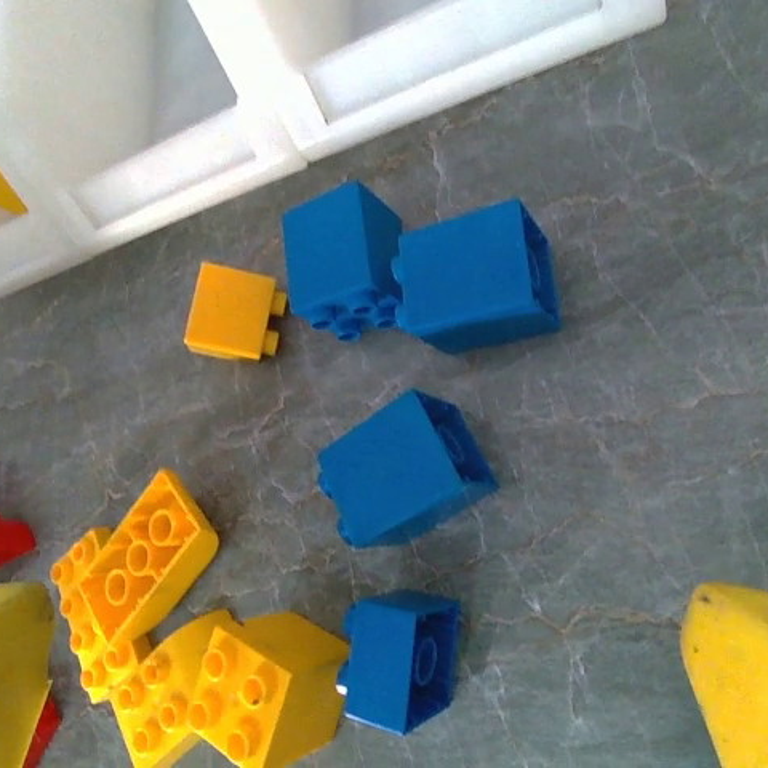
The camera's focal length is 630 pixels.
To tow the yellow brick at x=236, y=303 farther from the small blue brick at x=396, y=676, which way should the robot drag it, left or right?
Left

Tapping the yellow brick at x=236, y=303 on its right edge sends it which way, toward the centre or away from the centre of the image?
Away from the centre

